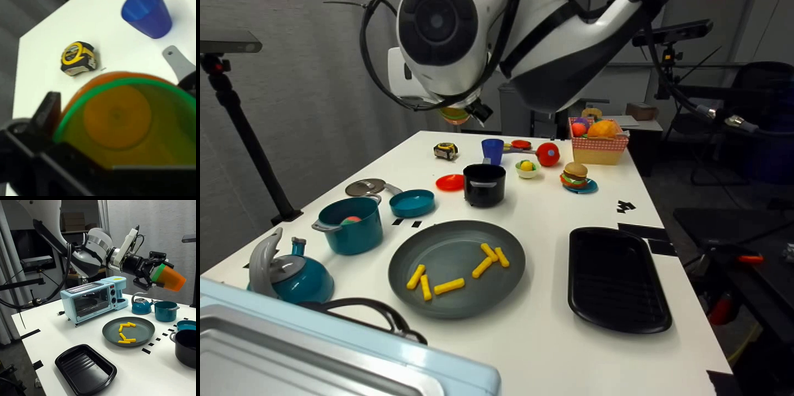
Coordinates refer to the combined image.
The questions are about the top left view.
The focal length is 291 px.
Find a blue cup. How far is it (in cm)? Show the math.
Pixel: (148, 15)
Edges: (128, 23), (165, 6)
Size in pixels = sqrt((165 - 128)**2 + (23 - 6)**2) = 41 px
Real size ~ 7.3 cm
Depth = focal length * real size / size in pixels = 291 * 7.3 / 41 = 51.8 cm
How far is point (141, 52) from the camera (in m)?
0.58
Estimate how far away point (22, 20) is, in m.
1.88
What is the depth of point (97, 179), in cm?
8.2
